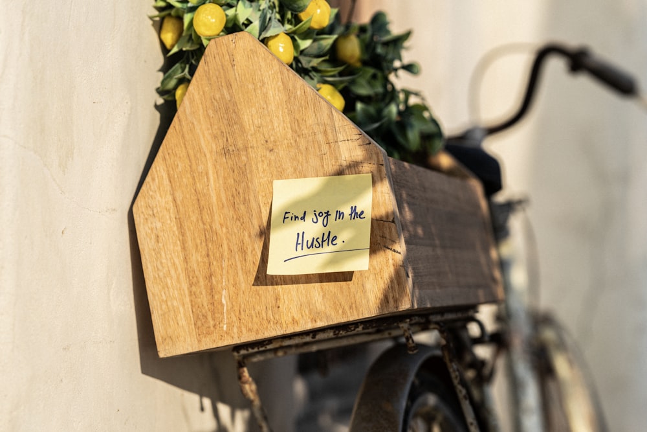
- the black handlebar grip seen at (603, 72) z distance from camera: 134.1 centimetres
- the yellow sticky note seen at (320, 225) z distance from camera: 69.0 centimetres
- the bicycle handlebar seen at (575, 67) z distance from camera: 137.4 centimetres
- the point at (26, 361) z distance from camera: 62.3 centimetres
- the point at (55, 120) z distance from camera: 66.1 centimetres
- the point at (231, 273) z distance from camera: 71.2 centimetres
